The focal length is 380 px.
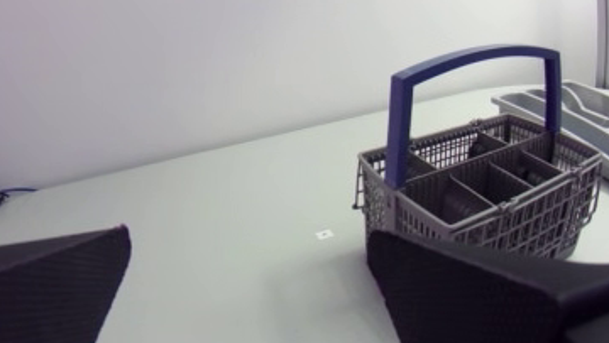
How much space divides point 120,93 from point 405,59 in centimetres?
63.0

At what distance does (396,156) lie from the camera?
28.8cm

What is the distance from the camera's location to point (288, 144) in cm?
74.2

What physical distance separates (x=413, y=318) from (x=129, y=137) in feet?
2.411

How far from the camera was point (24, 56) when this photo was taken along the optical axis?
1.866ft

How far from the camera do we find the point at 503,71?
38.41 inches

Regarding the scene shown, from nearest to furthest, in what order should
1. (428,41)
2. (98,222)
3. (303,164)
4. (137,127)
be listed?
(98,222)
(303,164)
(137,127)
(428,41)

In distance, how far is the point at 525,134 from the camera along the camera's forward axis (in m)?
0.394

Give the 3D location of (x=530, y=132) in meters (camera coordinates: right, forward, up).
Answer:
(0.268, 0.395, 0.040)

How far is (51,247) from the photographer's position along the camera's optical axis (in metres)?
0.064

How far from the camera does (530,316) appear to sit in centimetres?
4.9

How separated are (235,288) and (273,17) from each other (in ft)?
1.763

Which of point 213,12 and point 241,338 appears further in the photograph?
point 213,12

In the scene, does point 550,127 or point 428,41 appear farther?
point 428,41

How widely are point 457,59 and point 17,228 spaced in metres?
0.689

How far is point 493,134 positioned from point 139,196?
543mm

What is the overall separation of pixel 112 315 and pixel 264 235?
20.8 centimetres

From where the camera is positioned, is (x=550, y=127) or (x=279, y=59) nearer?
(x=550, y=127)

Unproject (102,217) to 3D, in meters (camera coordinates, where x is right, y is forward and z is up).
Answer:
(-0.317, 0.546, -0.078)

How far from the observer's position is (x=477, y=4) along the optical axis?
865 millimetres

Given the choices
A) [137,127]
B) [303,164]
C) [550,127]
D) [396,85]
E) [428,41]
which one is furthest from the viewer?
[428,41]

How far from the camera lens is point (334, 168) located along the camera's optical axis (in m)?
0.624

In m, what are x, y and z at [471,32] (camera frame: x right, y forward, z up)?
(0.446, 0.889, 0.348)
